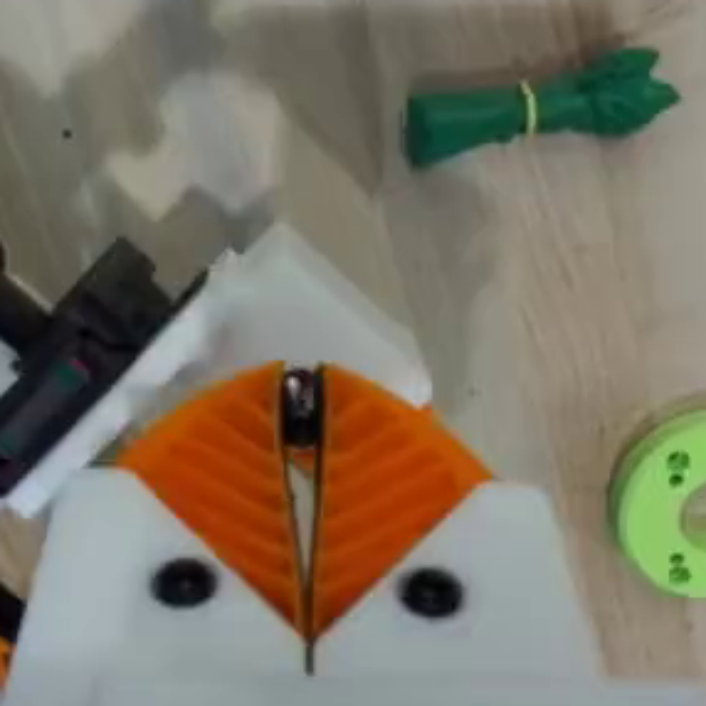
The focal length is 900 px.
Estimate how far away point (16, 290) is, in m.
0.220
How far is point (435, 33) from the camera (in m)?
0.357
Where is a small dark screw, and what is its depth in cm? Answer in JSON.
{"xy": [294, 408], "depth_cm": 16.8}
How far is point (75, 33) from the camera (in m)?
0.360
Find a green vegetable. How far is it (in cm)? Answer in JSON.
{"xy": [546, 109], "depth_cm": 34.4}
